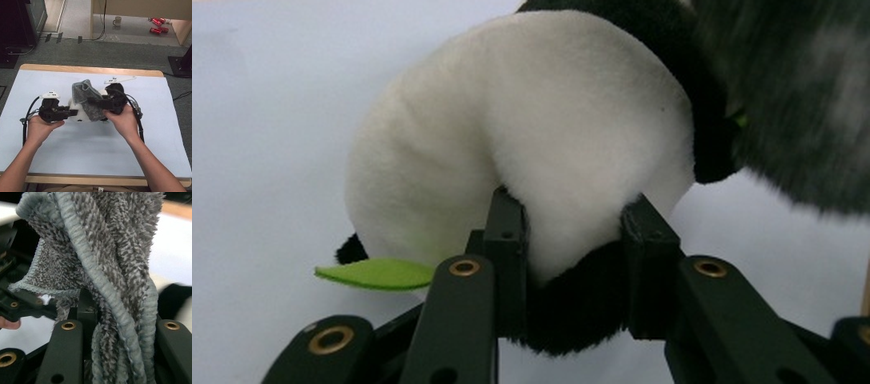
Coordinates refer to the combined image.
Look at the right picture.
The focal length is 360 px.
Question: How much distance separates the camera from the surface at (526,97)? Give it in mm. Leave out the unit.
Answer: 110

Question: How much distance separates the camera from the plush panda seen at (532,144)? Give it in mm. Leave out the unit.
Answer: 100

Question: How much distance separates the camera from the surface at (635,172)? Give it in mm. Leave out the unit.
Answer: 94

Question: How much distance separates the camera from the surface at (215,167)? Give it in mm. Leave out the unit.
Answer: 189

